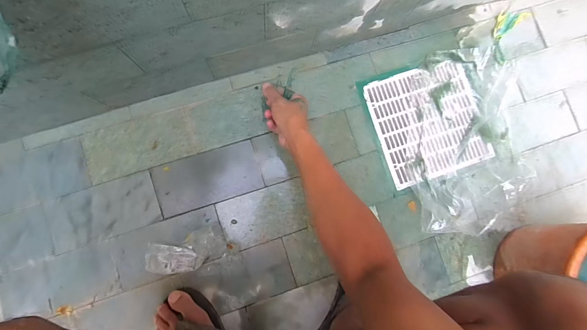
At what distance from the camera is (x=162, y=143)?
1.787ft

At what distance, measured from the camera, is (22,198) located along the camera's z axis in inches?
20.14

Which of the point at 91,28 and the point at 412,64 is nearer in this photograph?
the point at 91,28

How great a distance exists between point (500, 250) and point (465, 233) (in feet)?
0.318

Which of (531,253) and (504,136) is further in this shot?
(504,136)

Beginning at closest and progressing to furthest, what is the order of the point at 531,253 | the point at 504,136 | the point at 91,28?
the point at 91,28 → the point at 531,253 → the point at 504,136

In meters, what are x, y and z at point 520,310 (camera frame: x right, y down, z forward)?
(0.181, 0.116, 0.223)

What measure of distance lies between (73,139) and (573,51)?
1.074 metres

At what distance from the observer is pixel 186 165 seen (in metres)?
0.540

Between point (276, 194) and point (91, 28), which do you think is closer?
point (91, 28)

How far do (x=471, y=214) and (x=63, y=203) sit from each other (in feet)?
2.556

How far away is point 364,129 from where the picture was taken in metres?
0.579

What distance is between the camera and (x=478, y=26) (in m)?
0.612

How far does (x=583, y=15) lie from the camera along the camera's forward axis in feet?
2.124

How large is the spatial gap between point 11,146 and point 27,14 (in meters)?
0.379

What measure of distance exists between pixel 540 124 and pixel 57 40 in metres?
0.863

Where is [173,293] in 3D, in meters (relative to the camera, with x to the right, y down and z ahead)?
(-0.215, 0.230, 0.498)

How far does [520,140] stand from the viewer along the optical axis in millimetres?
603

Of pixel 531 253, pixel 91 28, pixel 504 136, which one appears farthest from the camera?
pixel 504 136

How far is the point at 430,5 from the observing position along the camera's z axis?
544mm

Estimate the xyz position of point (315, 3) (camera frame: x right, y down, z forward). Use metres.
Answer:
(0.032, -0.238, 0.411)

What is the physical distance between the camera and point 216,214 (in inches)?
21.25

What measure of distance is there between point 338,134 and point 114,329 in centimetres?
55.8
